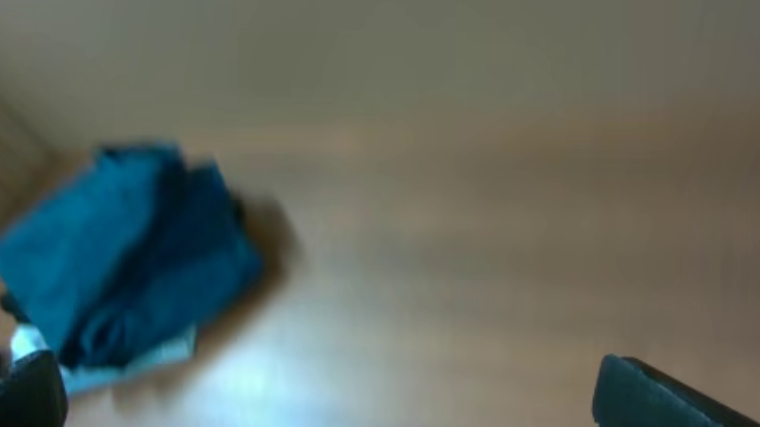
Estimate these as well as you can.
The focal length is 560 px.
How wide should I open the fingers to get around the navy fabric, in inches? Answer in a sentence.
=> To fit around the navy fabric, the fingers should spread 9.8 inches.
